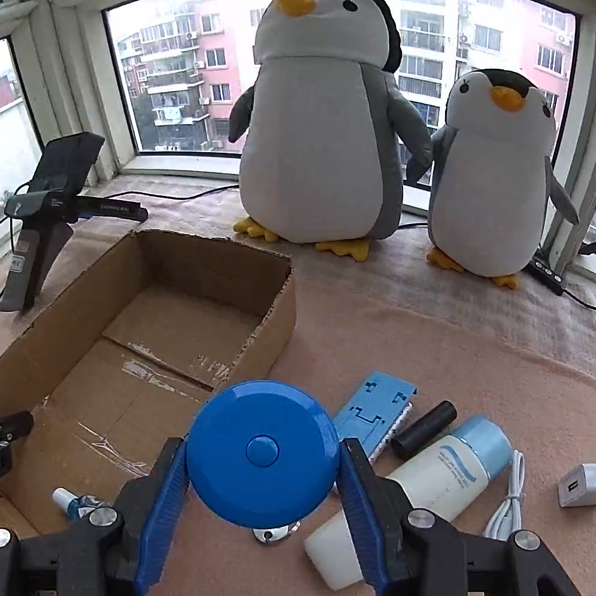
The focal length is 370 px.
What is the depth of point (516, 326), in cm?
29.0
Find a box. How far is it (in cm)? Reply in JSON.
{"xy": [174, 317], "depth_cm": 31.8}
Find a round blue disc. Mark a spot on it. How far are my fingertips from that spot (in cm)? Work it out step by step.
Where the fingertips would meet: at (264, 453), depth ≈ 12.9 cm
Round blue disc: at (260, 447), depth ≈ 11.0 cm
Ahead = object depth - fingertip depth = 11.0 - 12.9 = -1.9 cm
Right of the fingertips ≈ -0.1 cm
Down from the fingertips ≈ -0.7 cm
Distance = √(ahead² + right² + down²) = √((-1.9)² + (-0.1)² + (-0.7)²) = 2.0 cm
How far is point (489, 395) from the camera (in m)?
0.248
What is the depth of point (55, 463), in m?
0.236
